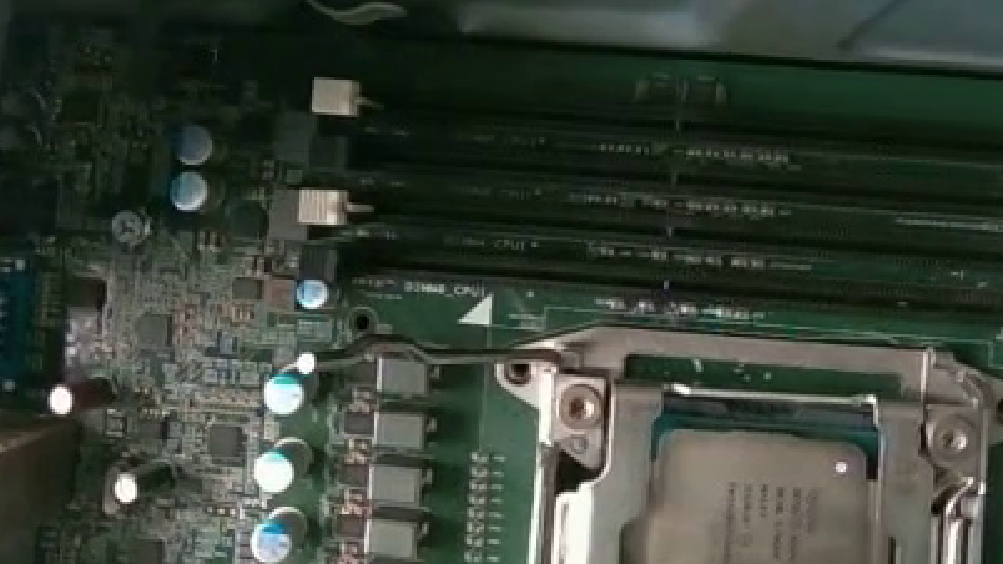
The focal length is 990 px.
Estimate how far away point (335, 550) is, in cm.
19.5
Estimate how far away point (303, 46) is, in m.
0.200
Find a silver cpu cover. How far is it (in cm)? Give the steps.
Position in the image: (687, 465)
Edge pixels: (534, 516), (979, 549)
Apparent size = sqrt((979 - 534)^2 + (549 - 516)^2) = 446 px
Real size: about 8.3 cm
Depth = focal length * real size / apparent size = 990 * 8.3 / 446 = 18.4 cm
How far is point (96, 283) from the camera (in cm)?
20.1
